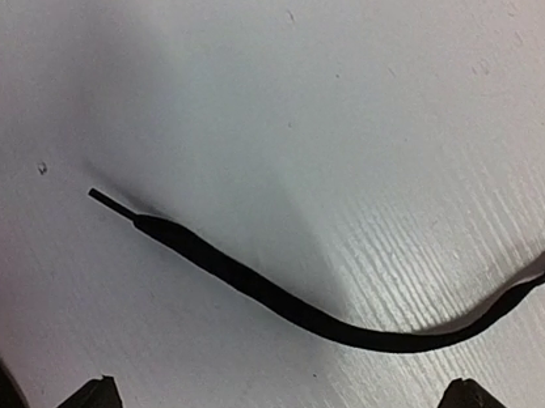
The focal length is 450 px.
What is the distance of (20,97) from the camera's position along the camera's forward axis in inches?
6.04

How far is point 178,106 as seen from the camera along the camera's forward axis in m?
0.15

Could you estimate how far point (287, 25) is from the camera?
15.3 centimetres

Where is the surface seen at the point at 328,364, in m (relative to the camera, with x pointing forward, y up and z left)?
(0.155, -0.059, -0.020)

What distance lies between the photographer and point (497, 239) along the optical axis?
0.508 feet

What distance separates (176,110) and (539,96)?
142 mm

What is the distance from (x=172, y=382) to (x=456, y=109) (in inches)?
5.79

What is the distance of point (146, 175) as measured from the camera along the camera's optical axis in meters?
0.15

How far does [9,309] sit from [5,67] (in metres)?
0.10

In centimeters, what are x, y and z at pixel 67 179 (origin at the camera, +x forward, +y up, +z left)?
(15.4, 0.8, 7.6)

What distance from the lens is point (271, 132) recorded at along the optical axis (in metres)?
0.15

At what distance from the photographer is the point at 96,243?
15.4 centimetres

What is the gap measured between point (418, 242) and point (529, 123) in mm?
67

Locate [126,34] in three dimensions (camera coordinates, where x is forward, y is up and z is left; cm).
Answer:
(15.3, 6.3, 5.5)

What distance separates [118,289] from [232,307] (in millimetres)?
42

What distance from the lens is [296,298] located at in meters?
0.15

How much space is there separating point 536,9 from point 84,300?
0.22 m

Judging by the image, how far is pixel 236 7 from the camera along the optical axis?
153 millimetres
